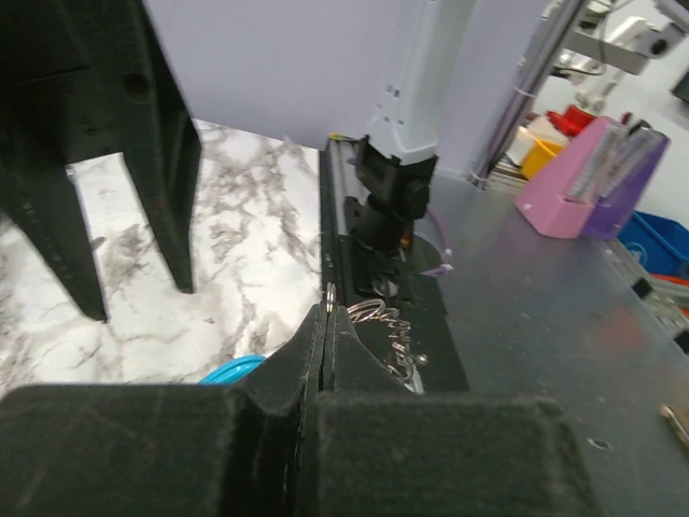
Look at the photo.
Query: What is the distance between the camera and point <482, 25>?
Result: About 65.6 cm.
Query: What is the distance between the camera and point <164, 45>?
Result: About 64.7 cm.
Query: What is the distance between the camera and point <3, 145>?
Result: About 13.8 cm.
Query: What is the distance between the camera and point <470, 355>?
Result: About 45.9 cm.
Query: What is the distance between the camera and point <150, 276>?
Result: About 40.6 cm.
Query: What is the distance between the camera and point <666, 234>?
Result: About 212.9 cm.
